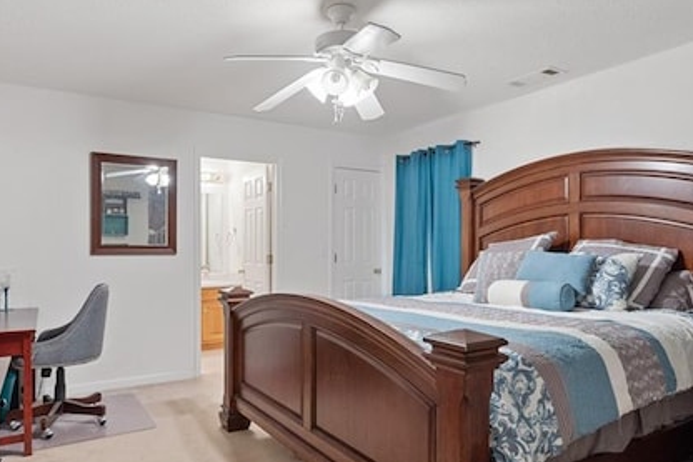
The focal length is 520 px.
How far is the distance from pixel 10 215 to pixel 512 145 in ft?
13.3

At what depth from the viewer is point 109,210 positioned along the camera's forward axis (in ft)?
14.3

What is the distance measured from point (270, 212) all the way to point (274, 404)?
2780 mm

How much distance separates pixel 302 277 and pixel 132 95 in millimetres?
2306

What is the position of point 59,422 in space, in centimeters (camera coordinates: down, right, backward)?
(129, -194, -341)

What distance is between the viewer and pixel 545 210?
400 centimetres

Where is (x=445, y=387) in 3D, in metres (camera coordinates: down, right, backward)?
(0.50, 0.31, -1.65)

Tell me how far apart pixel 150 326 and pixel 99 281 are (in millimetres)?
581

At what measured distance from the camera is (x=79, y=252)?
420 cm

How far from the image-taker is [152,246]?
14.8ft

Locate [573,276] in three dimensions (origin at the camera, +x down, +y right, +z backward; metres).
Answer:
(0.27, 1.33, -3.10)

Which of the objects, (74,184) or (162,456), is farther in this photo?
(74,184)

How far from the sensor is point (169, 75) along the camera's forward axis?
3.78 m

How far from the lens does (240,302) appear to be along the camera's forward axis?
3314 mm

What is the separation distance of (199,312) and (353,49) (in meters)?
3.12

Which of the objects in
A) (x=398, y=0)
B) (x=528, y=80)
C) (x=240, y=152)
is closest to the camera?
(x=398, y=0)

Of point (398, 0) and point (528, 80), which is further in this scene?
point (528, 80)

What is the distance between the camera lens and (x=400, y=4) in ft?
8.95

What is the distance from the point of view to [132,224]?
443cm

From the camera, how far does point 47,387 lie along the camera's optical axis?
13.1 ft

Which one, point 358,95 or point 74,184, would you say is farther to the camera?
point 74,184

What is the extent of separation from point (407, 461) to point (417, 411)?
20cm

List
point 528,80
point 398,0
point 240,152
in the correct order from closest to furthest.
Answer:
point 398,0, point 528,80, point 240,152
